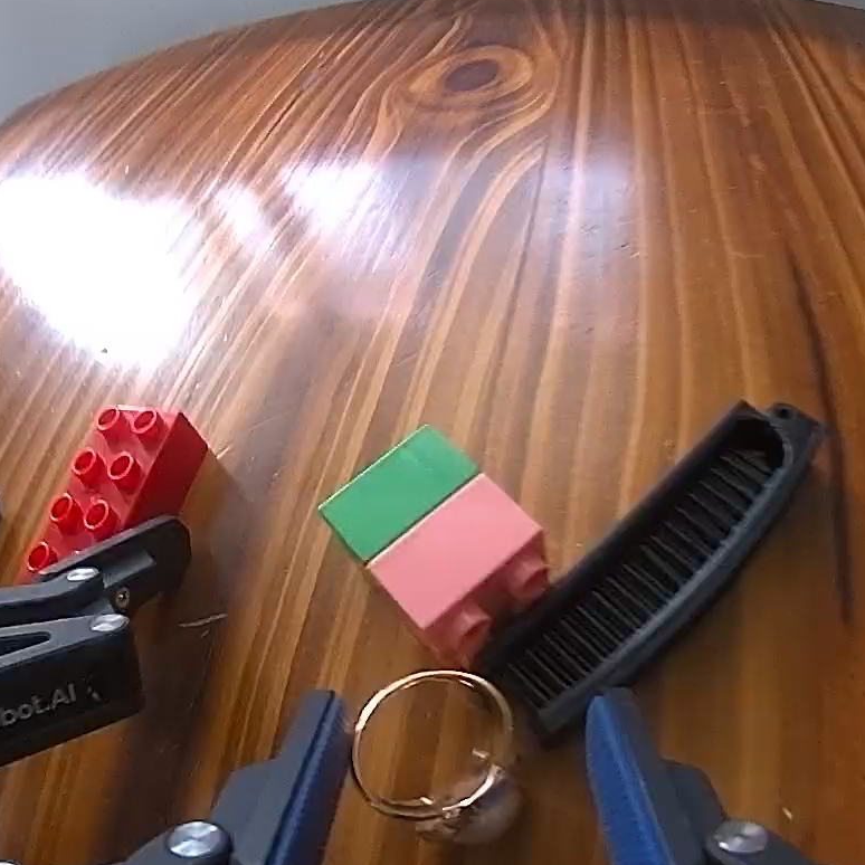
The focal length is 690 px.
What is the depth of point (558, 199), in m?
0.23
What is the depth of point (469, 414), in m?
0.19
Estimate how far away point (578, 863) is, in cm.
13.1
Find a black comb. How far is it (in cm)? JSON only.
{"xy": [674, 552], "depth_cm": 14.5}
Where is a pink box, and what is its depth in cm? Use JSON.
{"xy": [468, 562], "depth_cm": 13.4}
